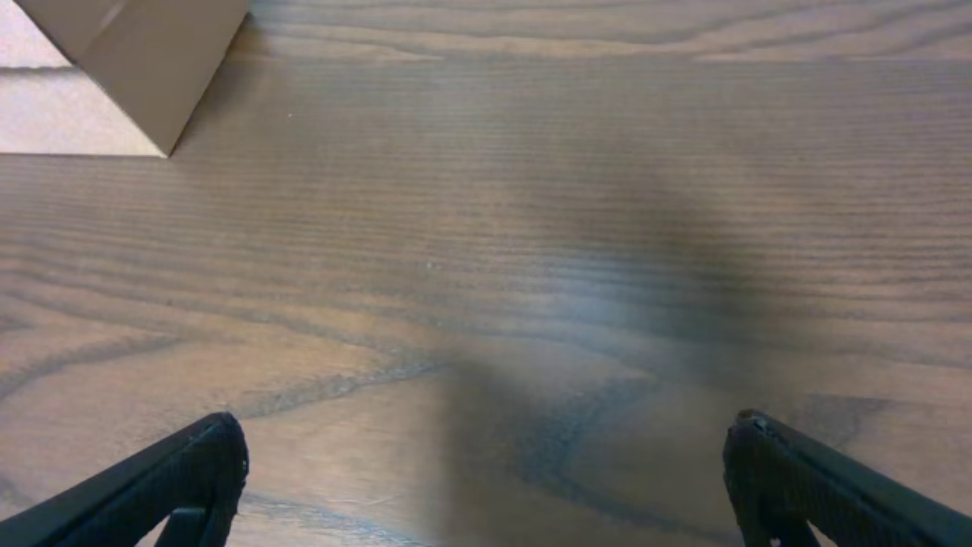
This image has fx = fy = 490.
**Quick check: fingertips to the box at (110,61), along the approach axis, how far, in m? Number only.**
0.171

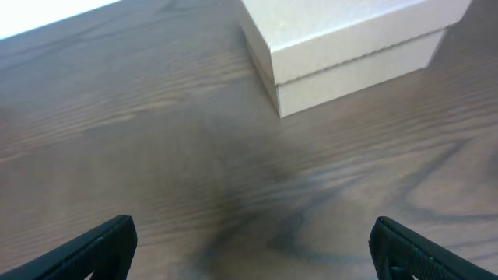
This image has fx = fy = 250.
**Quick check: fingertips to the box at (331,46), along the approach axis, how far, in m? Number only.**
0.176

